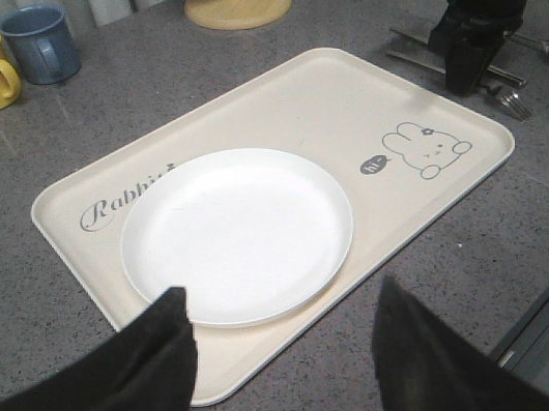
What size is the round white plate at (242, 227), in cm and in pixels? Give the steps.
Real size ≈ 18.0 cm
Edge pixels: (121, 238), (351, 238)
Size in pixels = 351 − 121 = 230 px
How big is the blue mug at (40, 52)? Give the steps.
Real size ≈ 9.3 cm
Edge pixels: (27, 6), (50, 82)
Size in pixels = √((50 − 27)² + (82 − 6)²) = 79 px
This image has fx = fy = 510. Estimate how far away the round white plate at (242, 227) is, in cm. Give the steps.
Depth = focal length × real size ÷ size in pixels = 510 × 18.0 ÷ 230 = 39.9 cm
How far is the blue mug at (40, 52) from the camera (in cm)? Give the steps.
Depth = focal length × real size ÷ size in pixels = 510 × 9.3 ÷ 79 = 60.0 cm
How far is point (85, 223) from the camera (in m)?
0.441
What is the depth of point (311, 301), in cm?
36.9
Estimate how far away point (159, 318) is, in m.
0.095
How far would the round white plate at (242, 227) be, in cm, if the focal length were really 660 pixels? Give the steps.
Depth = focal length × real size ÷ size in pixels = 660 × 18.0 ÷ 230 = 51.7 cm
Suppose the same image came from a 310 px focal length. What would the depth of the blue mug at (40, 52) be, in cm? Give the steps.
Depth = focal length × real size ÷ size in pixels = 310 × 9.3 ÷ 79 = 36.5 cm
